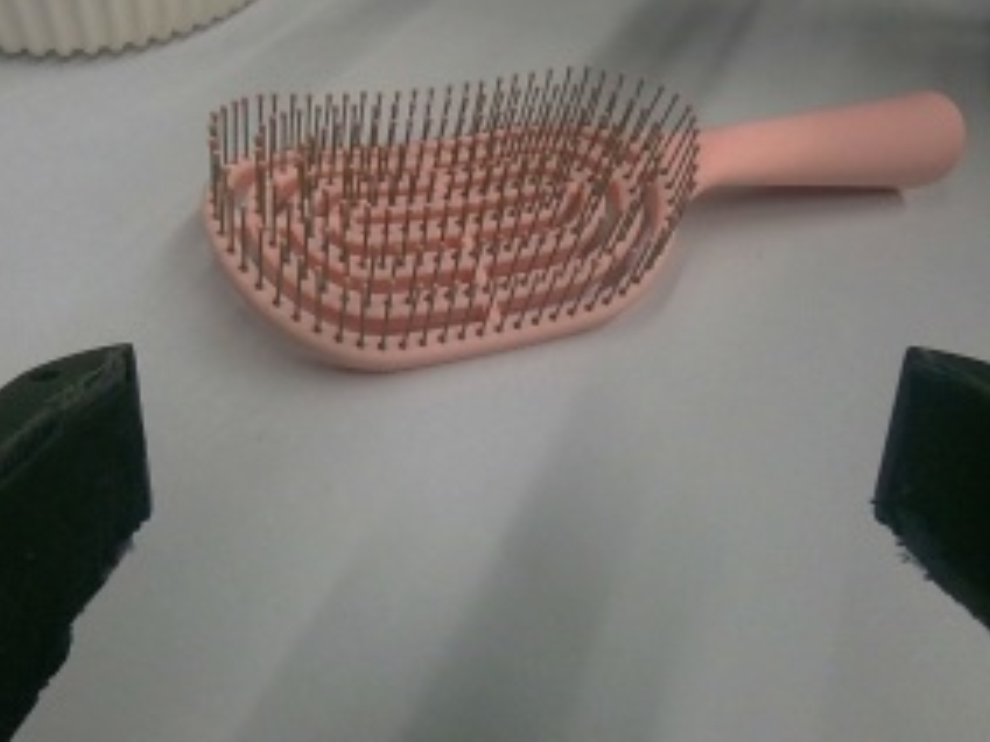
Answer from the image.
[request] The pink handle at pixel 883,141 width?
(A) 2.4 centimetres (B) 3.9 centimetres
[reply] A
